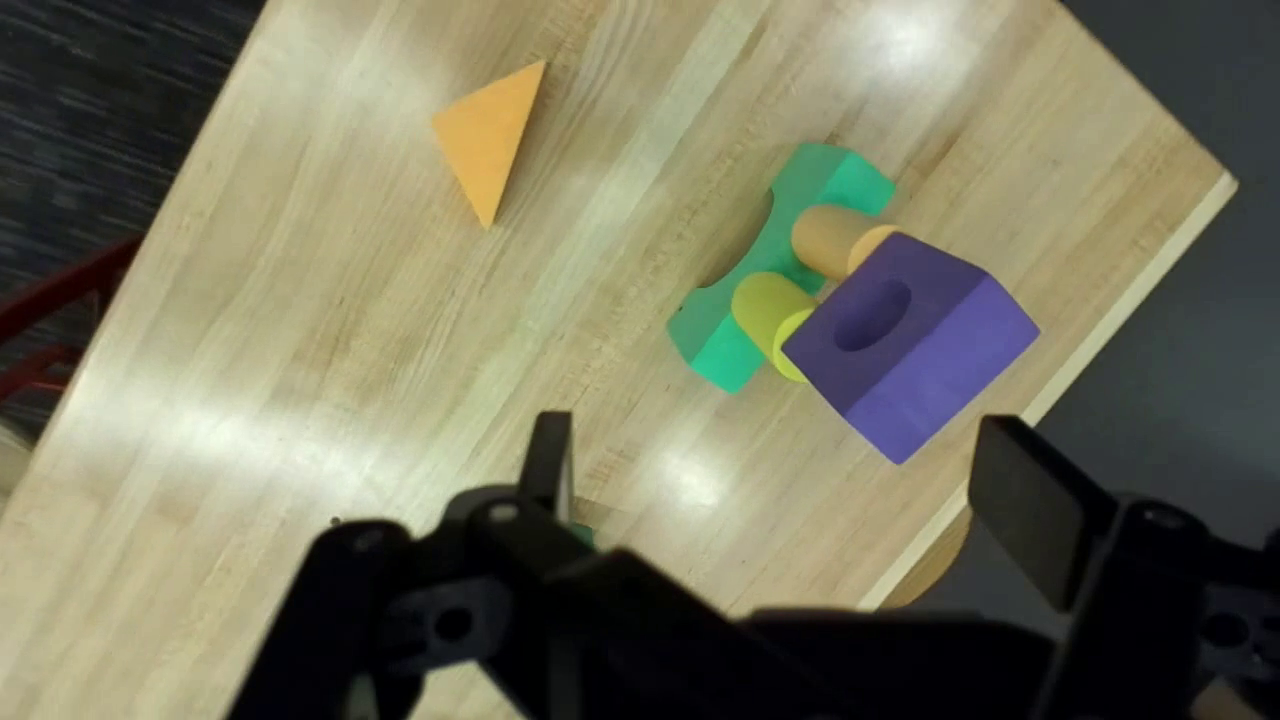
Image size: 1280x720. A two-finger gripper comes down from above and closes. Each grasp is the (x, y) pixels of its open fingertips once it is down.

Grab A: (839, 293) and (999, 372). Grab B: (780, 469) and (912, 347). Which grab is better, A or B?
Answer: A

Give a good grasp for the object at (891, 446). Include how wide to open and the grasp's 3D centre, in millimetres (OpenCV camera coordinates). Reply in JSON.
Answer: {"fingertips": [[844, 433], [957, 245]], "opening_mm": 90, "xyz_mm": [108, -7, 306]}

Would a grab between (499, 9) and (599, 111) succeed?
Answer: No

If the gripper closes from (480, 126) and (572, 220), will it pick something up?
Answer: No

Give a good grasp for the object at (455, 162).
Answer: [[419, 106], [534, 151]]

